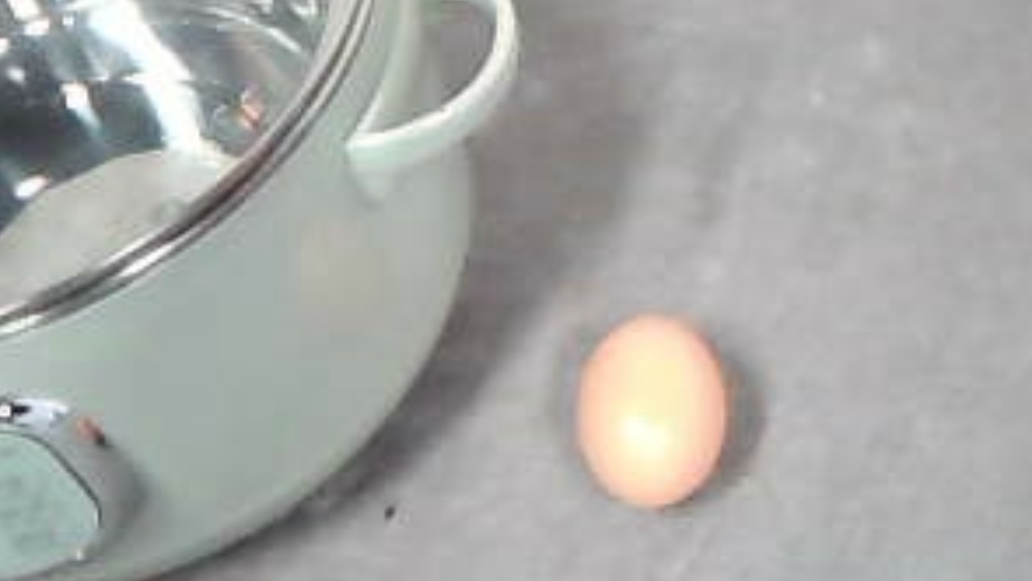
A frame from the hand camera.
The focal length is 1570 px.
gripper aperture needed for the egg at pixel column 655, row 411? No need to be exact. That'd be about 4 cm.
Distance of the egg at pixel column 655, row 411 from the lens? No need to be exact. It's 44 cm away.
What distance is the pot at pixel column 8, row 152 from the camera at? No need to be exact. The pot at pixel column 8, row 152 sits about 52 cm away.
